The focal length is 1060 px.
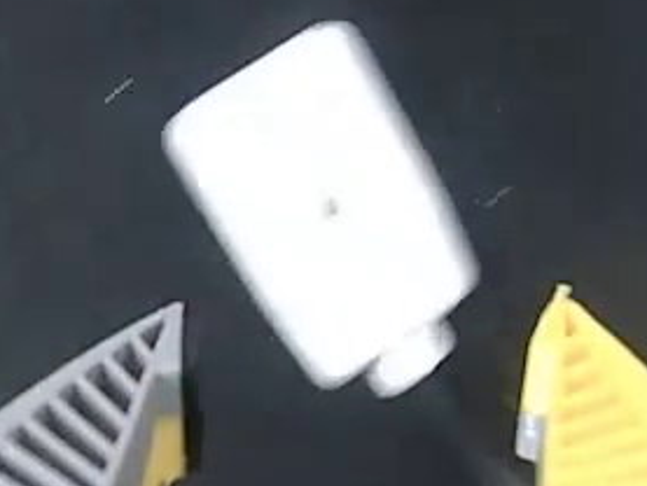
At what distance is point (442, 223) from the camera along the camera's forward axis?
18.5 centimetres

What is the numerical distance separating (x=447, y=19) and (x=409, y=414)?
7.0 cm

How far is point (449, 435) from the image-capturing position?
0.189m

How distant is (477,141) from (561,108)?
0.054 feet

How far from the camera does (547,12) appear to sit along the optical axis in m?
0.193

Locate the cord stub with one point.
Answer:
(405, 370)

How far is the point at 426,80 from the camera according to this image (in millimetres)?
190

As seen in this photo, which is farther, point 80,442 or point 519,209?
point 519,209

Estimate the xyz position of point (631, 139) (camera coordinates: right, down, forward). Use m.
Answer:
(0.055, -0.019, 0.194)

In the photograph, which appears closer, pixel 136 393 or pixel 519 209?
pixel 136 393

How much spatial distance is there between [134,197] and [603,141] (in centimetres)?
8.4

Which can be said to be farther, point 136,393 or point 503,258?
point 503,258

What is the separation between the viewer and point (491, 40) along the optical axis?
0.191m

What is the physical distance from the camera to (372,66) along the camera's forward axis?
189 millimetres

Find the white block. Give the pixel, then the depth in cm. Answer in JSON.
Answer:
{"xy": [321, 197], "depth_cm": 18.1}

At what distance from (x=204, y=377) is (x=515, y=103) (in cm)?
7.3

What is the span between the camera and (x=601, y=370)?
0.119m

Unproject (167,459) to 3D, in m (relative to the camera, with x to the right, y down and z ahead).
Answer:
(-0.017, 0.023, 0.114)

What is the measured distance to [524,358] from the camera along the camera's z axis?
19.1 centimetres
